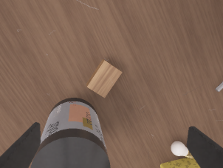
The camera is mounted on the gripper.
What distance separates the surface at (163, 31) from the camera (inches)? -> Approximately 9.9 inches.
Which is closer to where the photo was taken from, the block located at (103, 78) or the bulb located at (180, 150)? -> That's the block.
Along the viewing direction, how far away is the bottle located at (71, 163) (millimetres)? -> Approximately 139 millimetres.
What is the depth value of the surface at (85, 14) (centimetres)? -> That's 23.1 centimetres.
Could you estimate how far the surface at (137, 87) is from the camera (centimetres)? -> That's 26.3 centimetres.
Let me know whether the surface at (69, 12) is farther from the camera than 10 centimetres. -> Yes.
